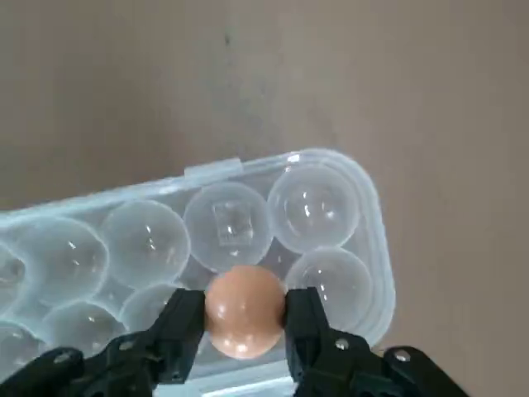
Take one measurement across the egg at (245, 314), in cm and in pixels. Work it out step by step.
Physical size ≈ 3.6 cm
Edge pixels: (245, 265), (245, 358)
Size in the image = 358 − 265 = 93 px
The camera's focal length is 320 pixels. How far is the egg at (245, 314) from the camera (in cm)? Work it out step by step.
Depth = focal length × physical size ÷ size in the image = 320 × 3.6 ÷ 93 = 12.4 cm
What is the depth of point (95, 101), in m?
0.200
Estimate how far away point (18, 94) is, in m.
0.200
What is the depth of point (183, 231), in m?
0.180
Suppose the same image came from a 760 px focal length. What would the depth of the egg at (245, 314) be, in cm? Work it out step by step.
Depth = focal length × physical size ÷ size in the image = 760 × 3.6 ÷ 93 = 29.4 cm
